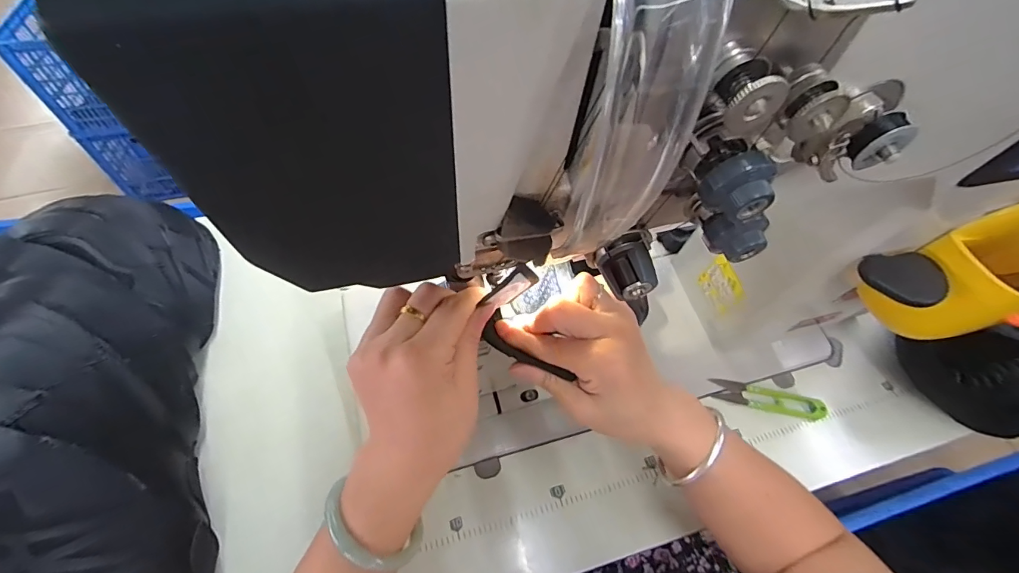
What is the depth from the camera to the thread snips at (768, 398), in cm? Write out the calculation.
Edges: (710, 382), (827, 408)
Actual size across the line of sight ≈ 13.2 cm
Apparent size = √((827 - 710)² + (408 - 382)²) = 120 px
Focal length ≈ 430 px
Depth = focal length × actual size / apparent size = 430 × 13.2 / 120 = 47.3 cm
